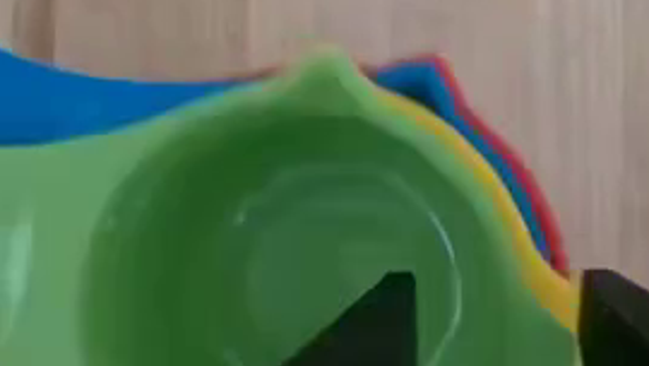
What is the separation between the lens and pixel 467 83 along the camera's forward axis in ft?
0.620

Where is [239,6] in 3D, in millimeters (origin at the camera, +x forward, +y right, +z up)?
(193, -20, 43)

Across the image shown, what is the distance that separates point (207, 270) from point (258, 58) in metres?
0.068

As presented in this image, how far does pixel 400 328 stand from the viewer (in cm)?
8.6

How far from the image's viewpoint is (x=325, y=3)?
0.192 meters

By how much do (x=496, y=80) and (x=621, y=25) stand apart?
0.035 m

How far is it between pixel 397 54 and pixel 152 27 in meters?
0.059

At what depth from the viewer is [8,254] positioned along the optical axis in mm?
126

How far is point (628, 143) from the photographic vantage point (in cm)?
18.6

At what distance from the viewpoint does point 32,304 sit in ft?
0.403

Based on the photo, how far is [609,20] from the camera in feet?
0.613

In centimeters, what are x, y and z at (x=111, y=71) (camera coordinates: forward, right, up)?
(19.4, -5.0, 2.7)

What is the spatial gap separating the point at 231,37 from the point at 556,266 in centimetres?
9.6

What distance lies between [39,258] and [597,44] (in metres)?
0.135

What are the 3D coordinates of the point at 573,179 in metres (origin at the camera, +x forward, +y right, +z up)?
(0.187, 0.061, 0.001)

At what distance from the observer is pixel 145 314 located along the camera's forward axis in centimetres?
13.0

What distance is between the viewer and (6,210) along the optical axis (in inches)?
5.03

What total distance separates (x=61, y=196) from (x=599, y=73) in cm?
12.8
